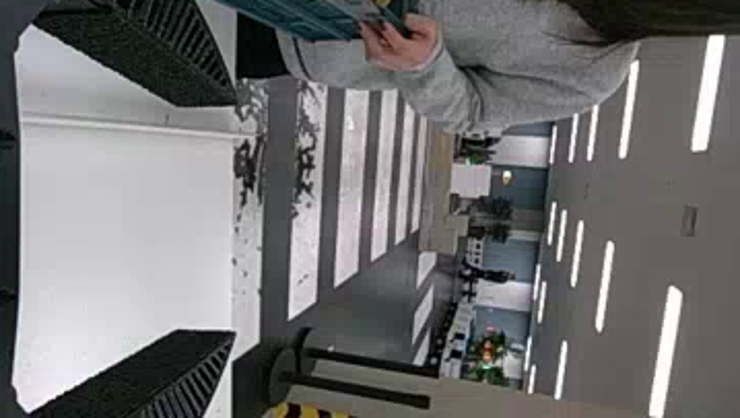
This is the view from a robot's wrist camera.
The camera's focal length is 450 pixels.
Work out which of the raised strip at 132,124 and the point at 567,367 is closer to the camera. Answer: The raised strip at 132,124
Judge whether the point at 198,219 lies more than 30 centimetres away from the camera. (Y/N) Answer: Y
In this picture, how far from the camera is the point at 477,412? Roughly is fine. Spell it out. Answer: Two hundred sixty-nine centimetres
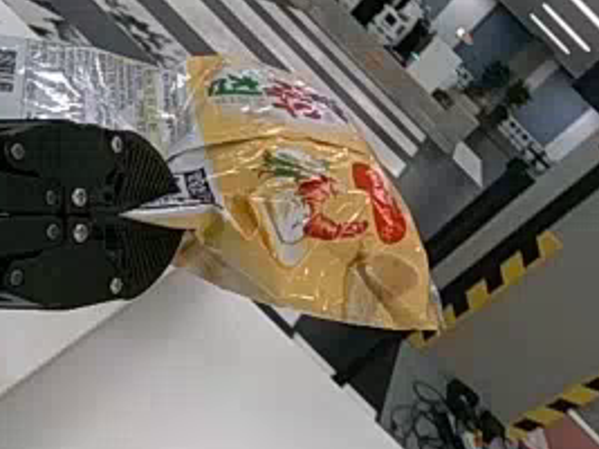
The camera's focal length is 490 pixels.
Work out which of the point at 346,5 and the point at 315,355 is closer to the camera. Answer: The point at 315,355
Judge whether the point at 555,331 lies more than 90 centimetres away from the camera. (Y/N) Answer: Y
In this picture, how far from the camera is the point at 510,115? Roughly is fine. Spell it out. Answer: One thousand three hundred sixty-two centimetres
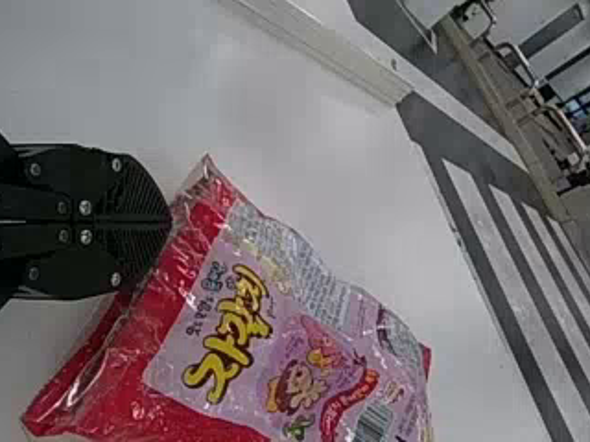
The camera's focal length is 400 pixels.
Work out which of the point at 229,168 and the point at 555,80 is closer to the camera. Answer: The point at 229,168
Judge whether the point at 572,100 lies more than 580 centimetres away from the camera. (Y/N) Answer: Y
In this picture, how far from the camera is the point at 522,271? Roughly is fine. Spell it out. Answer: Three hundred thirty-four centimetres
